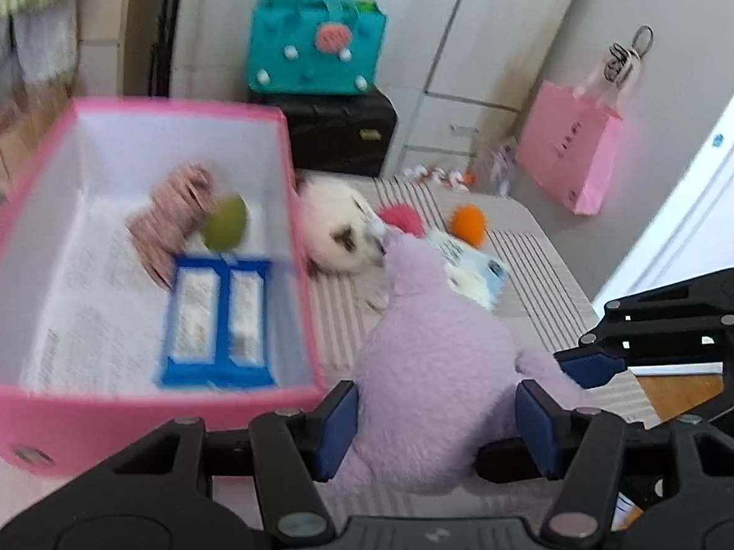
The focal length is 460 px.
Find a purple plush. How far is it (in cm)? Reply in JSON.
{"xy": [440, 367], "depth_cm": 15.2}
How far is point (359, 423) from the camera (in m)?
0.147
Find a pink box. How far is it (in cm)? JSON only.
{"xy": [52, 350], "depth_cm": 23.7}
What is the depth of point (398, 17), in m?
1.002
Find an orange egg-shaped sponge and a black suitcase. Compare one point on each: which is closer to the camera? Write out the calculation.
Orange egg-shaped sponge: pixel (468, 224), depth ~ 48.6 cm
Black suitcase: pixel (337, 132), depth ~ 95.5 cm
Depths: 48.6 < 95.5
Closer: orange egg-shaped sponge
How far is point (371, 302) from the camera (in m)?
0.390
